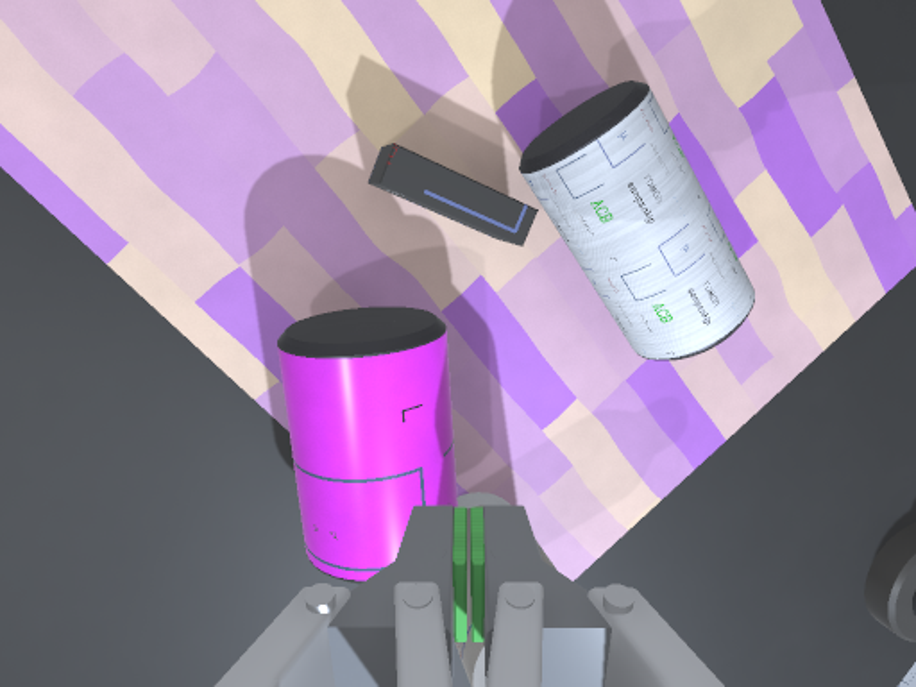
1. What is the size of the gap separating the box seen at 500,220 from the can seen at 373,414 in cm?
4.4
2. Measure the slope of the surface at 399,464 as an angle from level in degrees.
9
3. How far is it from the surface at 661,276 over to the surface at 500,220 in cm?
7.7
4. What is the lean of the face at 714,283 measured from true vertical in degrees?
83
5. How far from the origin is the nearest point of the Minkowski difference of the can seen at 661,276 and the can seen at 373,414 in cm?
7.1
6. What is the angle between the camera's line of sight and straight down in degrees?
21
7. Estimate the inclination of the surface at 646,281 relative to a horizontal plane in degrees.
39
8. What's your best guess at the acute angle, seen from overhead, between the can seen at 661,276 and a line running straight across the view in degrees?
54
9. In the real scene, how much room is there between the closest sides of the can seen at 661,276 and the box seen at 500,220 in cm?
0.5
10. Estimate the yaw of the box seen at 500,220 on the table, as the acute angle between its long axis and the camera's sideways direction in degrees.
23
